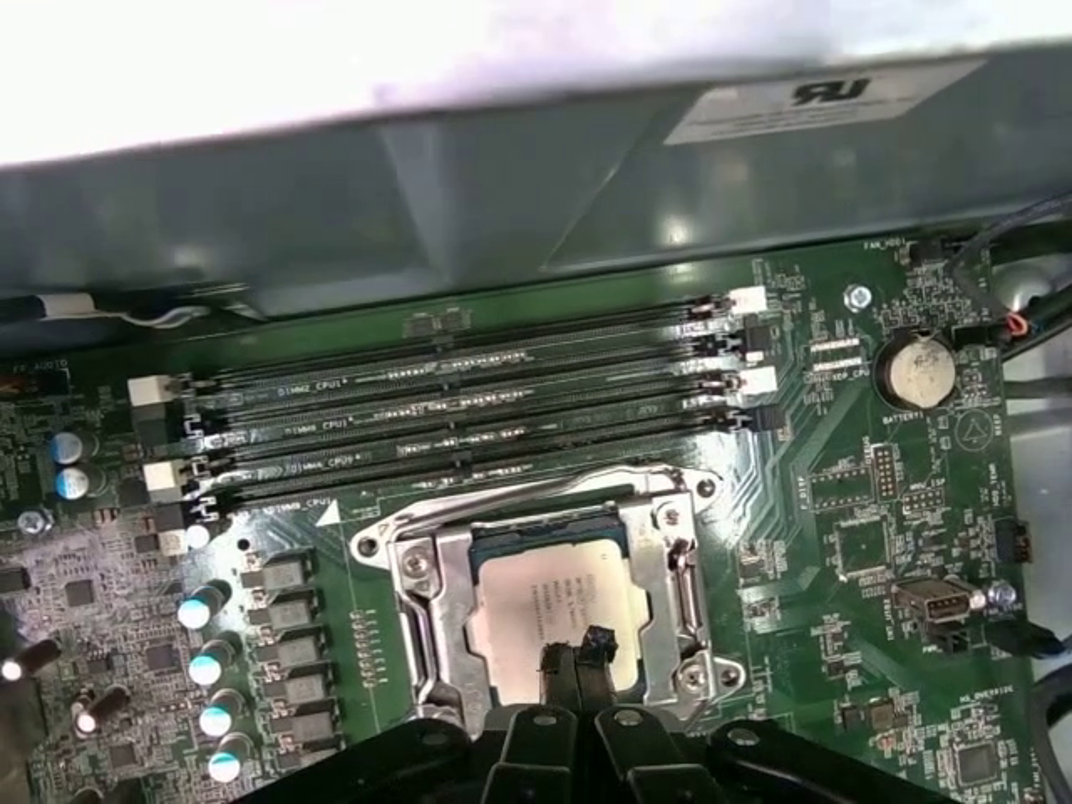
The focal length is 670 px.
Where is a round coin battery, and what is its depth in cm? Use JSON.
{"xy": [920, 374], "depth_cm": 18.8}
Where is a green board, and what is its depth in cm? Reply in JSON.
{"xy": [804, 572], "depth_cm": 19.4}
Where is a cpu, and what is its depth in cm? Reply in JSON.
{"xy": [556, 608], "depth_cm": 17.8}
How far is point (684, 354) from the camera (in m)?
0.182
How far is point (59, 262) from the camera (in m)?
0.102
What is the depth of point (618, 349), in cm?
18.2
